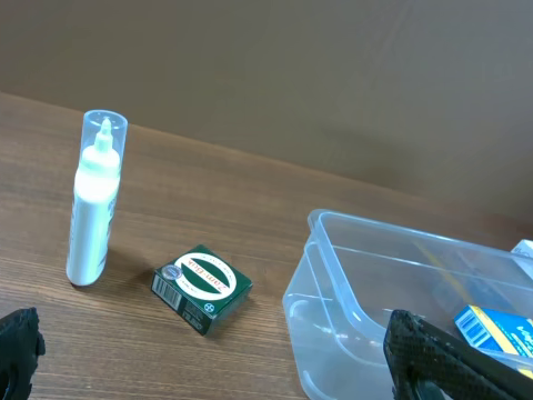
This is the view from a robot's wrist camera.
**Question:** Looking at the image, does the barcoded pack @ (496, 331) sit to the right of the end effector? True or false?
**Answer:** true

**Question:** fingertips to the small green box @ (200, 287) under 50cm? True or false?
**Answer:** true

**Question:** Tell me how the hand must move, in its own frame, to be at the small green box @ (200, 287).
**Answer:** left by 1.2cm, down by 12.2cm, forward by 16.5cm

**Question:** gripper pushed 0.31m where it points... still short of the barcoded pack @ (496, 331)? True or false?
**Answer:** false

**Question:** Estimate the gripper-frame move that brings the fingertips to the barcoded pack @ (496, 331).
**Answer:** right by 27.0cm, down by 19.0cm, forward by 18.1cm

